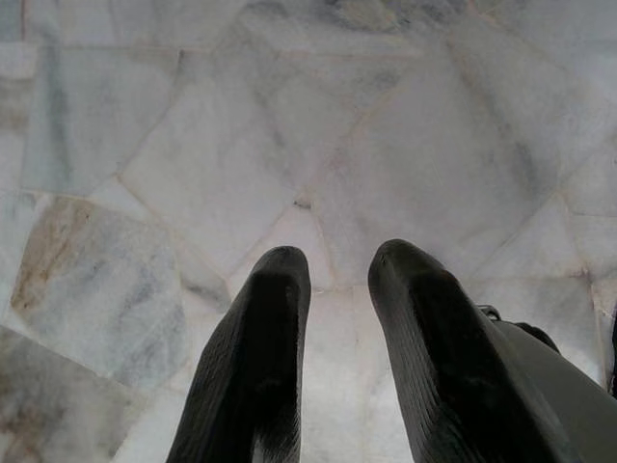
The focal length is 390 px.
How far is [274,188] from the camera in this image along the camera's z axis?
0.693 meters

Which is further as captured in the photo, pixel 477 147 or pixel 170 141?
pixel 170 141

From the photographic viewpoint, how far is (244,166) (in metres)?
0.708

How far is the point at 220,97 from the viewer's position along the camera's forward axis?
2.380ft

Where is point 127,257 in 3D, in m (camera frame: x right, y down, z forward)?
(-0.359, 0.052, 0.761)

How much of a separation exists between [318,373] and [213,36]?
644 millimetres

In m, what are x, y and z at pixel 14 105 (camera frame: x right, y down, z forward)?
(-0.656, -0.275, 0.861)

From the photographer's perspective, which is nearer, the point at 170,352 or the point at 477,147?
the point at 477,147

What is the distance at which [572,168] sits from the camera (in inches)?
23.59

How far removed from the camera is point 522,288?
60.6 cm

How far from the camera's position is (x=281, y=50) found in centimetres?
69.9

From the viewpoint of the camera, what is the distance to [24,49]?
0.862m

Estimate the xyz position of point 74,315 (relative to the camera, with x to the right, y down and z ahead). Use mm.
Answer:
(-482, 175, 792)

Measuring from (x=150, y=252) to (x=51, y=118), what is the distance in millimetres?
390

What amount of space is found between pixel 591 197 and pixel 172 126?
0.727 metres

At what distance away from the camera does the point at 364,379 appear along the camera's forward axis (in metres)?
0.651

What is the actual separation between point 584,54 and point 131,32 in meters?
0.826

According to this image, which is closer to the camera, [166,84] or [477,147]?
[477,147]

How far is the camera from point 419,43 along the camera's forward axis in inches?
25.52

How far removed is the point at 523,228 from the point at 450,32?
33.8 centimetres

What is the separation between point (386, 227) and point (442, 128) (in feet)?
0.604
